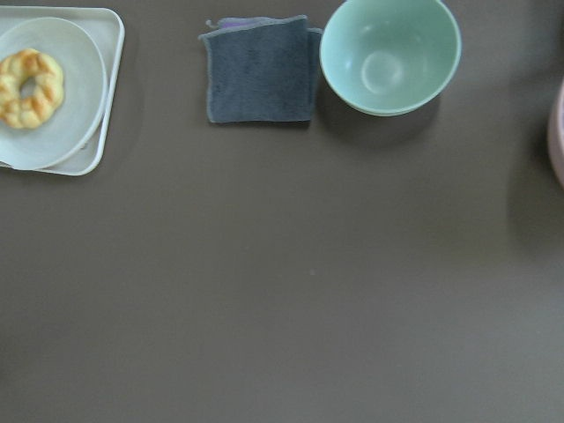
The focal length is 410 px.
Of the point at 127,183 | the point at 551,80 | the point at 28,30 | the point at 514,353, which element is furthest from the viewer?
the point at 28,30

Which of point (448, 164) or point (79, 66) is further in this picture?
point (79, 66)

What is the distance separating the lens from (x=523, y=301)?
40.0 centimetres

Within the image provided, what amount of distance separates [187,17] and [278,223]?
0.289 metres

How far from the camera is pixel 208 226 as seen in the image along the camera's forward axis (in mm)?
473

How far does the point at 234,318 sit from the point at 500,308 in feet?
0.901

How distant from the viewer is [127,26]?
529mm

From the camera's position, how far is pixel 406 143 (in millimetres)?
443

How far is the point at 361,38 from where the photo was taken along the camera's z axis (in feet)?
1.506

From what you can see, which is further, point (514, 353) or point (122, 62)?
point (122, 62)

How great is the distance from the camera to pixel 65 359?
0.484 metres

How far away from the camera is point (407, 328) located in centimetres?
41.7

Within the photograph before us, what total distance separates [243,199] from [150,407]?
0.840ft

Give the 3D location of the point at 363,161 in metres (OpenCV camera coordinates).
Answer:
(0.089, -0.053, 0.449)

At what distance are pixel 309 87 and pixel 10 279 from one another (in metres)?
0.442

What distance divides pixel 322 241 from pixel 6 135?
0.441 meters

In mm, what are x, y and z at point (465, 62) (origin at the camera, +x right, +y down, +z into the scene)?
(199, -162, 444)

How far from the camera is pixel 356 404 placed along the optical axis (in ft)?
1.365

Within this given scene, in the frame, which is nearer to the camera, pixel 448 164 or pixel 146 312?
pixel 448 164

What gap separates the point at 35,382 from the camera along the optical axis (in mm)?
487

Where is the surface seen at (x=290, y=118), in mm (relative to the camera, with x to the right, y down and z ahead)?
(8, -105, 468)

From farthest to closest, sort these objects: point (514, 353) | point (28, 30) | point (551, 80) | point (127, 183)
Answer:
point (28, 30), point (127, 183), point (551, 80), point (514, 353)

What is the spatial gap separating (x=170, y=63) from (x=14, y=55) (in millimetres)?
202
